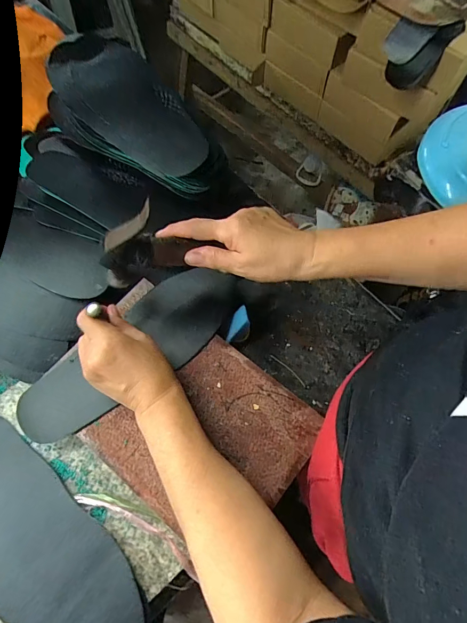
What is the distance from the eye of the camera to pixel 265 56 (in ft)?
3.369

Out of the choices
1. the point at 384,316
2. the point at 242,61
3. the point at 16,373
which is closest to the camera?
the point at 16,373

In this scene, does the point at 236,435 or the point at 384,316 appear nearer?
the point at 236,435

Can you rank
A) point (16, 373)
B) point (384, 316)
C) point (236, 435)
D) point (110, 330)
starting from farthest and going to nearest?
point (384, 316) → point (16, 373) → point (236, 435) → point (110, 330)

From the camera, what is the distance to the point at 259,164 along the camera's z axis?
1.579 meters

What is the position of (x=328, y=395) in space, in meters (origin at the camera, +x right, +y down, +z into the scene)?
(0.114, 0.101, 0.439)

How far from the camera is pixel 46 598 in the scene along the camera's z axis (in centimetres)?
34.3

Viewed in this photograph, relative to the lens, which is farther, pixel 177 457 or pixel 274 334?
pixel 274 334

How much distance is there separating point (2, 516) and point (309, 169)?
1.195 meters

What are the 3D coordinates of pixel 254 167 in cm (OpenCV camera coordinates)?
(9.0, -63.1, 160.2)

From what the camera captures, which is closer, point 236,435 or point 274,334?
point 236,435

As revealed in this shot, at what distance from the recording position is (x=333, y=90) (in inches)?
34.81

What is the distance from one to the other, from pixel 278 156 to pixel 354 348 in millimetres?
929

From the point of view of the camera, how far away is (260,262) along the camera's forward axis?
335 millimetres

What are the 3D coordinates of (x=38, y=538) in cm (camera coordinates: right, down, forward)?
(-19.3, 22.5, 36.3)

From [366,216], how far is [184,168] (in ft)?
2.749

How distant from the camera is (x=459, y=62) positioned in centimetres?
67.3

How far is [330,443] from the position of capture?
35.9cm

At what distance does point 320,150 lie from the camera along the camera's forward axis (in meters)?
1.022

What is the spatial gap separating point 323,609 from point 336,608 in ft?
0.036

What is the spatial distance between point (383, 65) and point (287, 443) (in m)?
0.754

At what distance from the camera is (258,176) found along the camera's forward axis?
152.3 cm

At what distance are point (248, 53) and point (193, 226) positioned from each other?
98.6 centimetres
